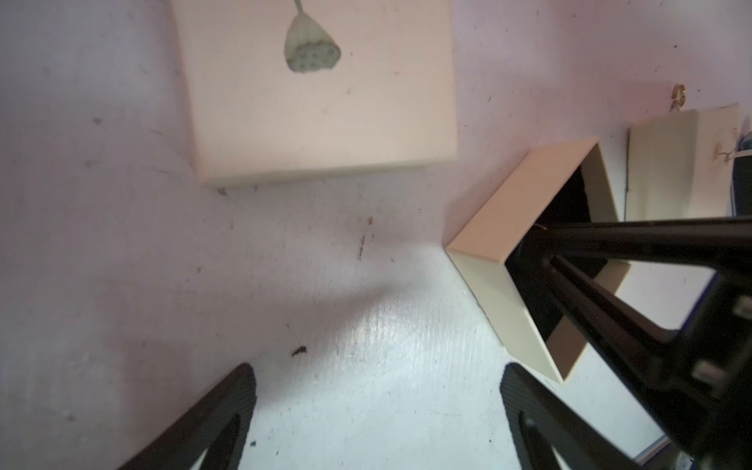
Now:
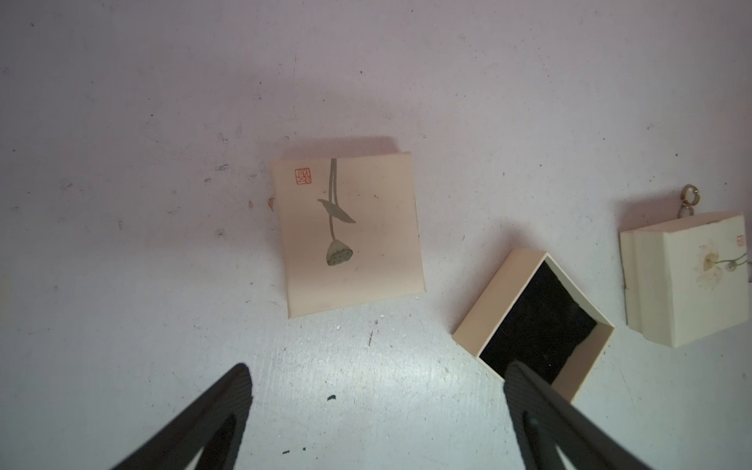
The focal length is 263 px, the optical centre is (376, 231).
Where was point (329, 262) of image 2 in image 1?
[292, 63]
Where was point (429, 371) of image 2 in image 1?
[443, 294]
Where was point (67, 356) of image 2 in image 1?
out of view
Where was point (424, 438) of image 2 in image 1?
[435, 388]
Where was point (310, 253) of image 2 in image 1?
[245, 32]
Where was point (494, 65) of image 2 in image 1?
out of view
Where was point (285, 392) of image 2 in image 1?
[207, 353]
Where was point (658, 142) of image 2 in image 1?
[666, 25]
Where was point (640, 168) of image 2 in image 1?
[651, 52]
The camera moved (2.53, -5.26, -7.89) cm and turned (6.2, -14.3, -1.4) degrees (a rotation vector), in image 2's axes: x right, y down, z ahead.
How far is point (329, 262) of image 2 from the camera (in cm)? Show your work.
Same point in image 1: (292, 63)
Lens distortion: small, but non-square pixels can throw off triangulation
Depth by eye ≈ 15.9 cm
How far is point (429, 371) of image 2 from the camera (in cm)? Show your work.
Same point in image 1: (443, 294)
Lens distortion: small, but non-square pixels can throw off triangulation
Depth by eye ≈ 19.7 cm
